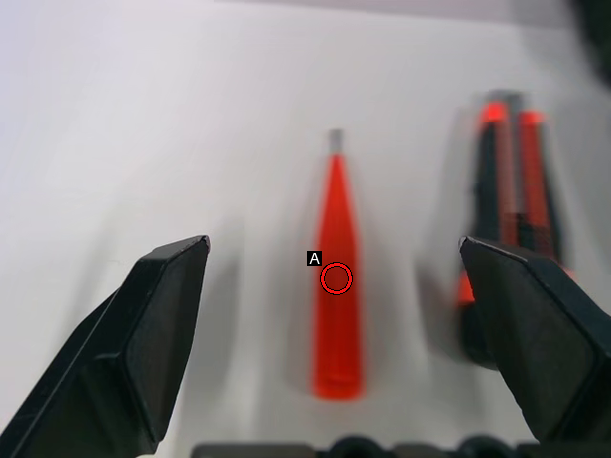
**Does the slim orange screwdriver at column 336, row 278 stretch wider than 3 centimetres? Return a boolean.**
False

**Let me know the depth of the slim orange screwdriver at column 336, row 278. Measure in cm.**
13.5 centimetres

